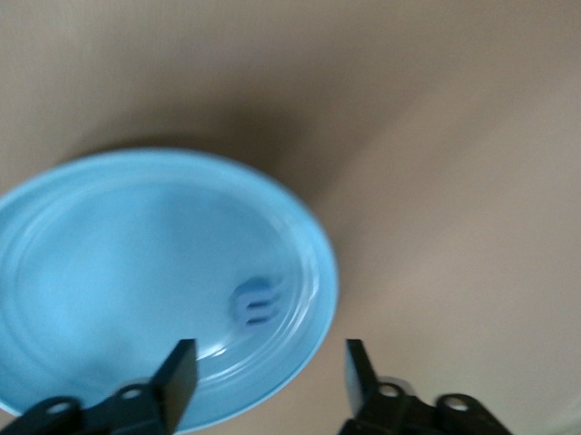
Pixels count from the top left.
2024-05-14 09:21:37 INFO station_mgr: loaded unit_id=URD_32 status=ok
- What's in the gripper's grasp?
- Nothing between the jaws
- up or down, end-effector frame, gripper line to the blue plate seen at [109, 272], how far
Answer in cm. Roughly is fine.
- You need 3 cm up.
- Please tell me the depth of the blue plate seen at [109, 272] as seen from the camera. Answer in cm. Roughly is fine.
- Close to 19 cm.
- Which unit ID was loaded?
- The loaded unit ID was URD_32.
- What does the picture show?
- A blurry view of a round, shiny blue plate on a plain beige surface, with two black gripper fingers at the bottom edge.
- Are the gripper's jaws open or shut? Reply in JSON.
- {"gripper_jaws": "open"}
